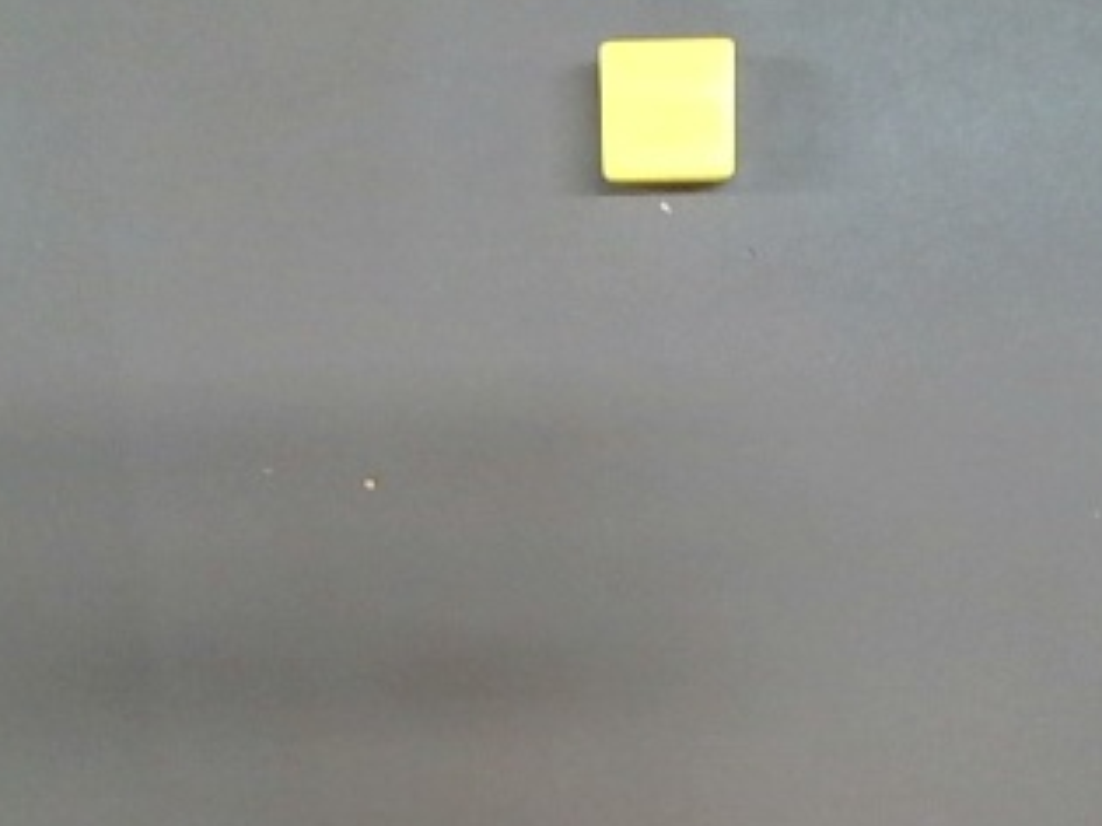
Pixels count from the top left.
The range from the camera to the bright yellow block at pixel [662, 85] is 51 centimetres.
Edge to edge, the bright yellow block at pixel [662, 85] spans 5 centimetres.
